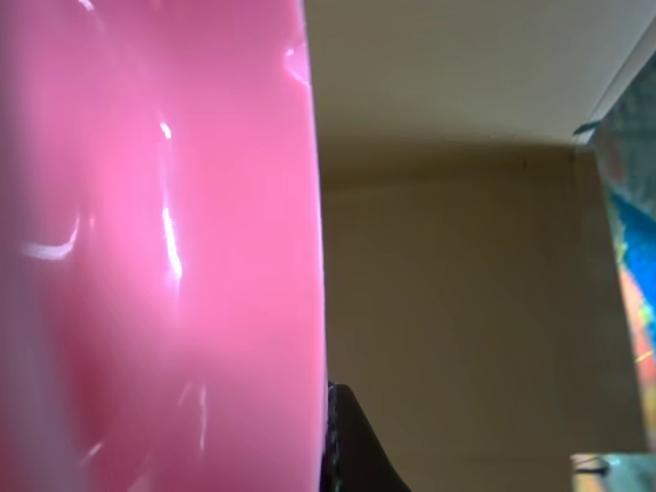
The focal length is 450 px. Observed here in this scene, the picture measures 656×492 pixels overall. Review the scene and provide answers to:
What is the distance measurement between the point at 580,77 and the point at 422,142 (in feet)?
0.98

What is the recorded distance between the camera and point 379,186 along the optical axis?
3.622ft

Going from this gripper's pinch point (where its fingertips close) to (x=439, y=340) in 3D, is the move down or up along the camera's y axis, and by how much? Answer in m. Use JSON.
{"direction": "down", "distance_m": 0.181}

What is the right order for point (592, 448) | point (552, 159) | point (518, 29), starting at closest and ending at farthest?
point (518, 29), point (592, 448), point (552, 159)

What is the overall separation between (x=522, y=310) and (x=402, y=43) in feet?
2.08

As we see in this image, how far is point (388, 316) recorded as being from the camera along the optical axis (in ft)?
3.44

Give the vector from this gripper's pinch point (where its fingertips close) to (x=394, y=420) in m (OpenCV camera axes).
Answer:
(0.152, 0.360, 0.905)

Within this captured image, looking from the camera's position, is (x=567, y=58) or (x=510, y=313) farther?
(x=510, y=313)

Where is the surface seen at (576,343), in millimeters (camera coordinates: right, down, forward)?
(528, 208, 940)

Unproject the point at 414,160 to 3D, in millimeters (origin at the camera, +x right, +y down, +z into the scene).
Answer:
(196, -193, 1005)

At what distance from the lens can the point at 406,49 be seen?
675mm

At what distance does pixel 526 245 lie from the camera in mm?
999

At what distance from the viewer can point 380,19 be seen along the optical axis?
61.8 centimetres

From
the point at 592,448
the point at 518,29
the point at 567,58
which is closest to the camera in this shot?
the point at 518,29

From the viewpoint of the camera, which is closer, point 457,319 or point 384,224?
point 457,319

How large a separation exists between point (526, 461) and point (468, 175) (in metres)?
0.64

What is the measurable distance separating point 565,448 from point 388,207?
25.31 inches

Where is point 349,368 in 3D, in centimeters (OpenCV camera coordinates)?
(5.1, 29.3, 106.2)

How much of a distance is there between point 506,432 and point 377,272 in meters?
0.44

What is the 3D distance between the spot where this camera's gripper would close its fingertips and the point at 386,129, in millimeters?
838

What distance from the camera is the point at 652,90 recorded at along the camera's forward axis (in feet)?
7.96

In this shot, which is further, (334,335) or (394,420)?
(334,335)

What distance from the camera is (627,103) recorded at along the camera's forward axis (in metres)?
2.46

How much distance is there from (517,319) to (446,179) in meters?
0.36

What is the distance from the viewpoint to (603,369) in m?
0.92

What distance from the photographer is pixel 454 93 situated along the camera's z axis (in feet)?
2.56
